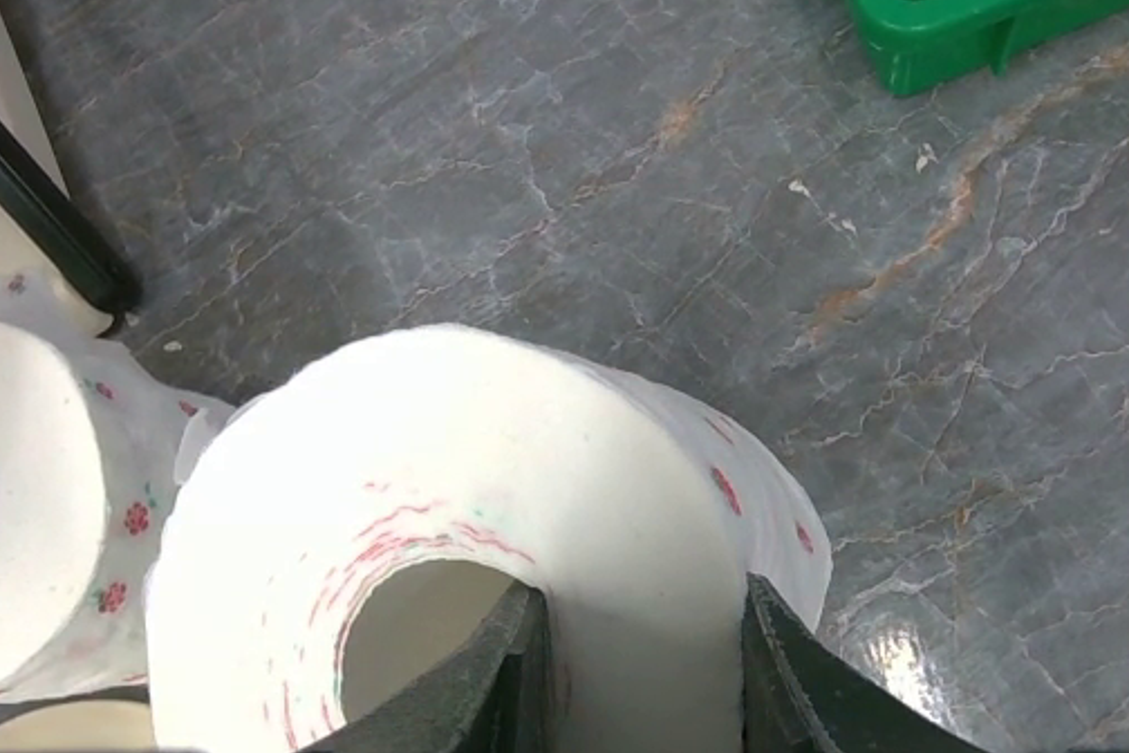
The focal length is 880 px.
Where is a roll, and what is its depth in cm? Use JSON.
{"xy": [61, 435], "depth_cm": 23.6}
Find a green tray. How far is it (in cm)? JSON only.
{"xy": [946, 5], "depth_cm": 26.8}
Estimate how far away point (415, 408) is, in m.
0.14
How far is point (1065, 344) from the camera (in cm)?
30.6
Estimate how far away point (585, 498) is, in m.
0.13
